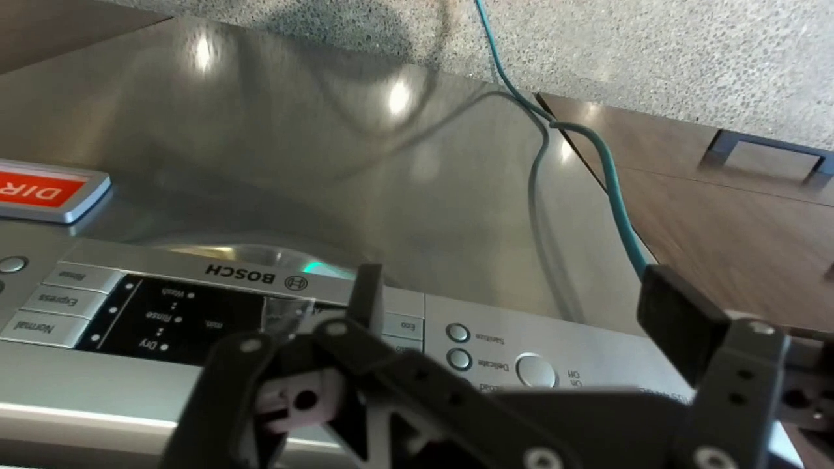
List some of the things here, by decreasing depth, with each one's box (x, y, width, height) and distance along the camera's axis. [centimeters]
1. brown wooden cabinet: [539, 94, 295, 236]; 50.1 cm
2. stainless steel dishwasher: [0, 18, 691, 448]; 39.7 cm
3. red dishwasher magnet sign: [0, 171, 87, 37]; 28.6 cm

